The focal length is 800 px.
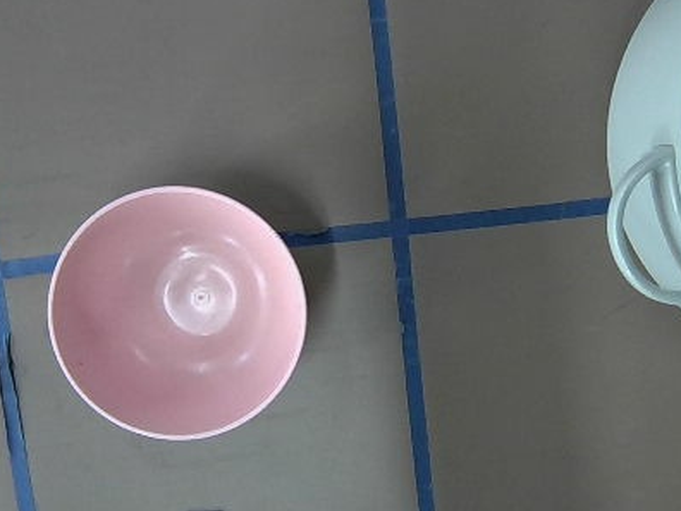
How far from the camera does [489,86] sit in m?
0.457

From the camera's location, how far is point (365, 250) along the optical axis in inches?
18.54

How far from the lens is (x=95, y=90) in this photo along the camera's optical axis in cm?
46.7

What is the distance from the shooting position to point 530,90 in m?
0.456

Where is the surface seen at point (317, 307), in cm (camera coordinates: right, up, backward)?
(-1.3, -3.1, -47.6)

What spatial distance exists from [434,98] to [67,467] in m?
0.309

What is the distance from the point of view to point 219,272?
0.467 meters

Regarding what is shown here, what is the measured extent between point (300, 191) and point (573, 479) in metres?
0.241

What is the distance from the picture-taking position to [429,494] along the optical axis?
0.485 metres

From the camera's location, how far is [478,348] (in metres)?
0.474

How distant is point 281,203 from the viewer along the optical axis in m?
0.470

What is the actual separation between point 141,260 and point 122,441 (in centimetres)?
11.3

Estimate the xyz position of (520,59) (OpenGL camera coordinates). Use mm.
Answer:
(104, 114, -454)

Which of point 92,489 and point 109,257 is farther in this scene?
point 92,489

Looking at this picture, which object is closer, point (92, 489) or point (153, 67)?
point (153, 67)

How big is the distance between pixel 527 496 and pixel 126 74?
0.345 meters

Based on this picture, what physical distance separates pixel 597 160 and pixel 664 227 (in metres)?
0.107

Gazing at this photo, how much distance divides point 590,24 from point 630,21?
0.076 ft

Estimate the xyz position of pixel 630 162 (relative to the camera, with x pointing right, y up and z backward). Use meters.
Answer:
(0.149, 0.048, -0.398)

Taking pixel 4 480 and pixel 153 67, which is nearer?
pixel 153 67

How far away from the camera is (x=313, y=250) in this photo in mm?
472
